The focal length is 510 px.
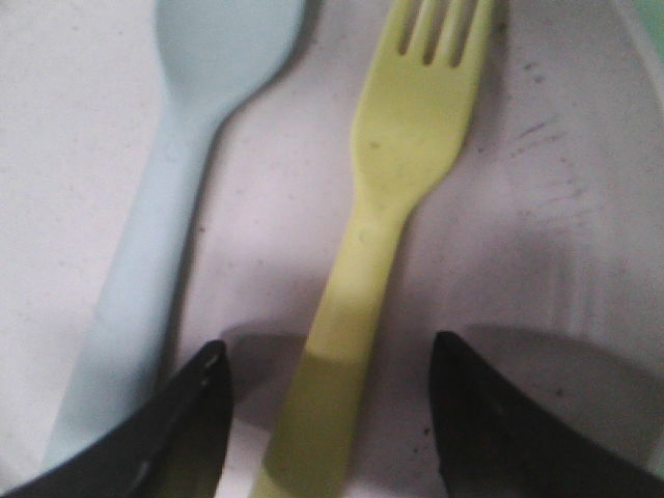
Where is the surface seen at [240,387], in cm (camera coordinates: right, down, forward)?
(-2.1, 3.6, 12.3)

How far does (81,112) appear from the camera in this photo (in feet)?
0.39

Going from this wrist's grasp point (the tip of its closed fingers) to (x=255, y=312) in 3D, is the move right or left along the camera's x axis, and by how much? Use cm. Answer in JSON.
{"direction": "left", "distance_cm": 2.0}

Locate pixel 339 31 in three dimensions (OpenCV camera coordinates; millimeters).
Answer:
(2, -46, 115)

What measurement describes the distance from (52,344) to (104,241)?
2.8 cm

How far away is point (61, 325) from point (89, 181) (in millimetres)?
35

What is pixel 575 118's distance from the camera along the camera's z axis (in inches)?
4.27

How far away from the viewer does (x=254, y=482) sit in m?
0.12

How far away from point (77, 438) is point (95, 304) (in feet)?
0.10

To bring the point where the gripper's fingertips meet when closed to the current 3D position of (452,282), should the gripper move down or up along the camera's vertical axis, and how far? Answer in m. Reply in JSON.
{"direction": "up", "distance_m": 0.021}

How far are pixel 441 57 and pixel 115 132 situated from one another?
7.6 cm

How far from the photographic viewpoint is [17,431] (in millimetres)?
125

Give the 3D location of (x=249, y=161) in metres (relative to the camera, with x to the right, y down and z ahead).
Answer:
(-0.018, -0.018, 0.119)

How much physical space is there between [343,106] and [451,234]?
3.9cm

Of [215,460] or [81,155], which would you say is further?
[81,155]

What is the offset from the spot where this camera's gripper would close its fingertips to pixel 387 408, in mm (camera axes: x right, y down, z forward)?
(11, 9, 7)

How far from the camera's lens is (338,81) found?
0.12 meters

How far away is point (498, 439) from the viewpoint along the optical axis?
76mm

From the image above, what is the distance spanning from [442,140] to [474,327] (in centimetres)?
4.5

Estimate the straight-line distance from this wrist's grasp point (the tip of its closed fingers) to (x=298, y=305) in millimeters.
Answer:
19

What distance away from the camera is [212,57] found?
0.362ft

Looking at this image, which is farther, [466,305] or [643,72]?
[466,305]

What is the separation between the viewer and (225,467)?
0.10m

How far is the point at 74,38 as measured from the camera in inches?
4.61
